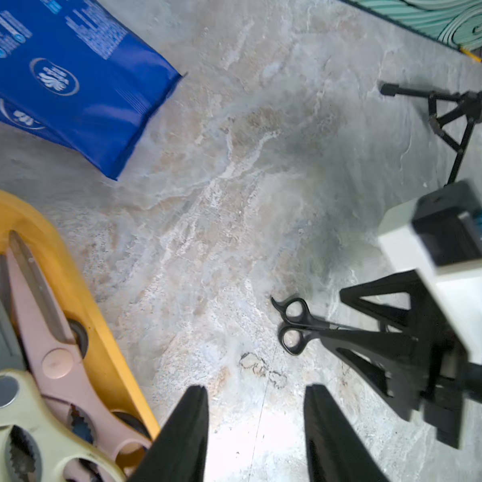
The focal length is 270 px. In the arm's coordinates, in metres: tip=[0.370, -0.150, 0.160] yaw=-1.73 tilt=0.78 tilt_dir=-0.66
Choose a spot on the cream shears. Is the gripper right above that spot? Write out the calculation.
Cream shears: pixel (13, 401)
Spot straight below the gripper: (180, 343)
Gap right in the image ≈ -0.098 m
Gap up in the image ≈ -0.019 m
Image right, in the arm's axes = (cos(yaw), sin(yaw)) = (cos(-1.73), sin(-1.73)) = (-0.159, -0.987)
Image up, in the arm's axes = (-sin(yaw), cos(yaw)) = (0.987, -0.159)
Move = gap right * image right + gap up * image up = -0.098 * (-0.159, -0.987) + (-0.019) * (0.987, -0.159) = (-0.003, 0.100) m
Goal = tip + move = (0.370, -0.150) + (-0.003, 0.100) = (0.367, -0.050) m
Distance to move = sqrt((-0.003)^2 + 0.100^2) = 0.100 m
Lined up (within 0.02 m)? 0.100 >= 0.02, so no
